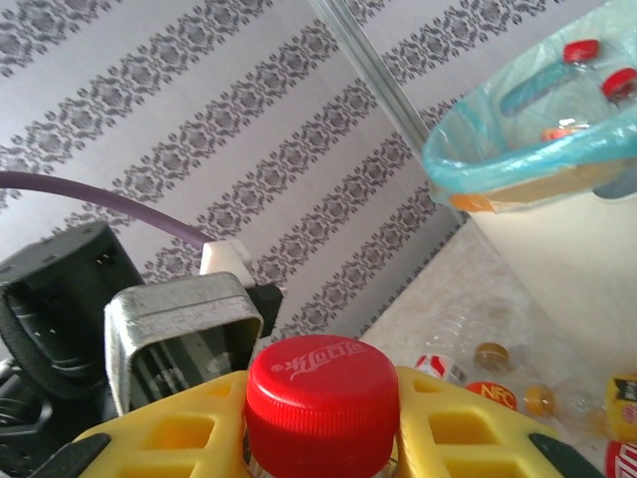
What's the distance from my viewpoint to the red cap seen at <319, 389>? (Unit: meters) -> 0.075 meters
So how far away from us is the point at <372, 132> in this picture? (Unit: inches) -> 32.2 inches
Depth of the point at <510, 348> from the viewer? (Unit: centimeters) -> 52.0 centimeters
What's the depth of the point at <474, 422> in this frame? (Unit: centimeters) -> 7.1 centimeters
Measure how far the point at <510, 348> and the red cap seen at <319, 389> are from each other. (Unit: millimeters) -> 525 millimeters
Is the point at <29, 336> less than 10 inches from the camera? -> yes
